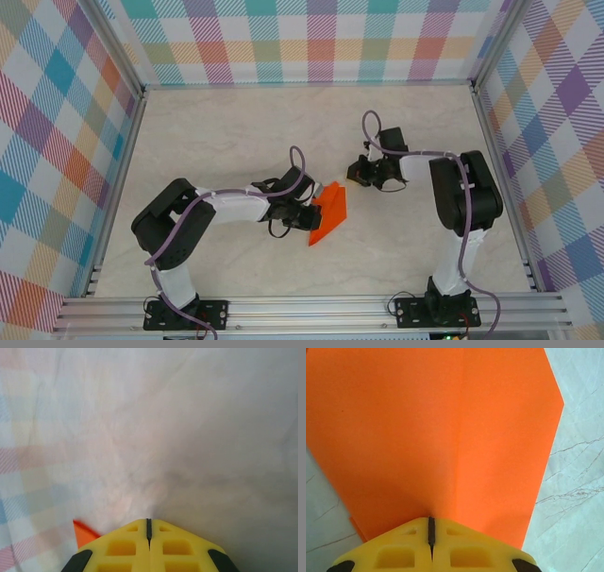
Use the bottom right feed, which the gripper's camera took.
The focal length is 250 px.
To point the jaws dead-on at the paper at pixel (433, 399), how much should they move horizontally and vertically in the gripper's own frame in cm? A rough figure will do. Right 0 cm / up 5 cm
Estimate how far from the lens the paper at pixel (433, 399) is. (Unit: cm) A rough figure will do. Approx. 9 cm
